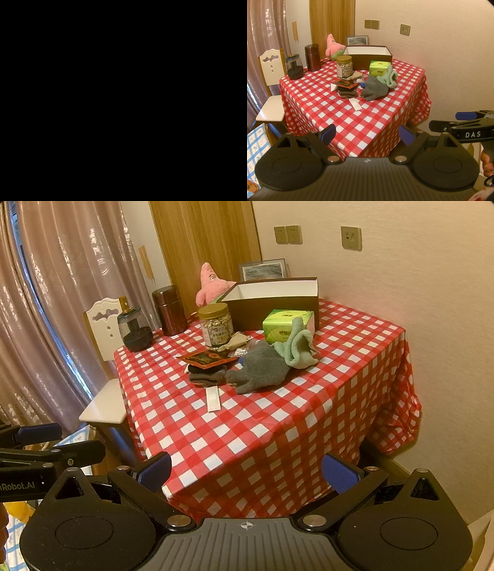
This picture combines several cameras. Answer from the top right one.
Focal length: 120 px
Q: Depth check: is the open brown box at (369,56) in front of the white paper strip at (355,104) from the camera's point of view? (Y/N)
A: N.
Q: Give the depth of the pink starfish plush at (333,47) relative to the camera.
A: 86.1 cm.
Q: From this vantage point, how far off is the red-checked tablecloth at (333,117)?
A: 46.4 cm.
